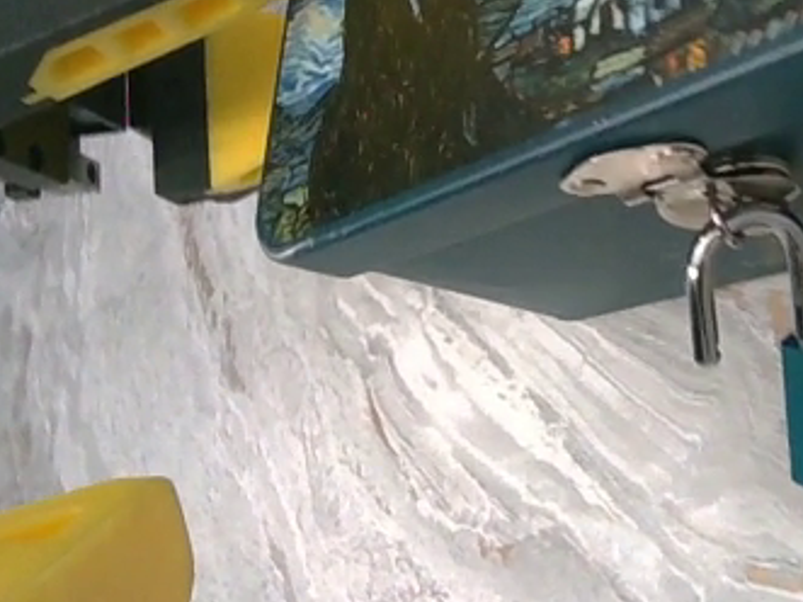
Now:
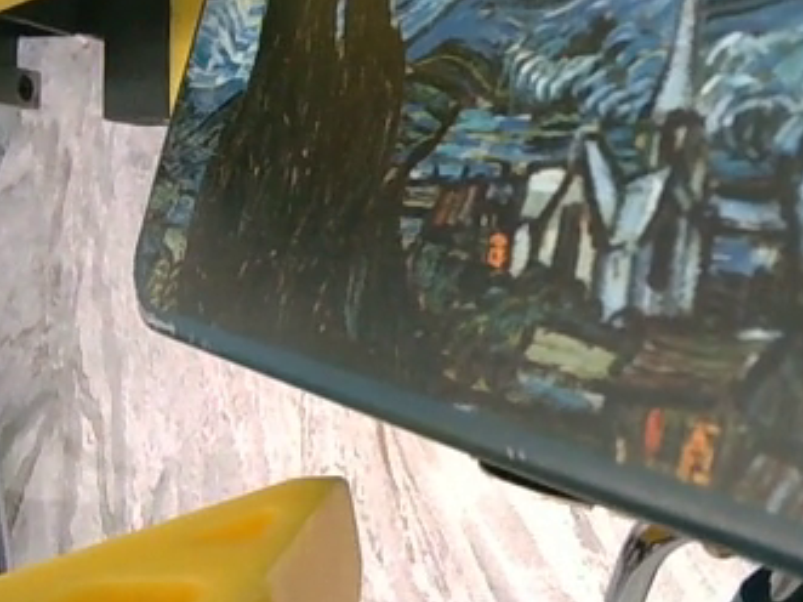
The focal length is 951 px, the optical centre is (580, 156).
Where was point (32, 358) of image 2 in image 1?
hidden
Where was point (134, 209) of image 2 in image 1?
[110, 347]
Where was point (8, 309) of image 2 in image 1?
out of view
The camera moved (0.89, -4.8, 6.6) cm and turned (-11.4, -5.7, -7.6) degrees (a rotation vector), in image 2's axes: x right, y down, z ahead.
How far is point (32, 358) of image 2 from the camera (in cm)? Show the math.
Match in image 1: hidden, so can't triangulate
Depth by eye ≈ 43.0 cm
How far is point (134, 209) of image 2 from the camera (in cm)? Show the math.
Match in image 1: (110, 347)
Lens distortion: small
Corrected for the turn = (110, 347) rotated by (11.4, 5.7, 7.6) degrees = (220, 98)
Parallax in y = 98 - 209 = -111 px
Pixels from centre = 98 - 156 = -58 px
Depth = (focal length × move down - pixels from centre × move ahead) / parallax = (951 × (-4.8) - (-58) × 6.6) / (-111) = (-4564.8 - (-382.8)) / (-111) = -4182 / (-111) = 37.7 cm
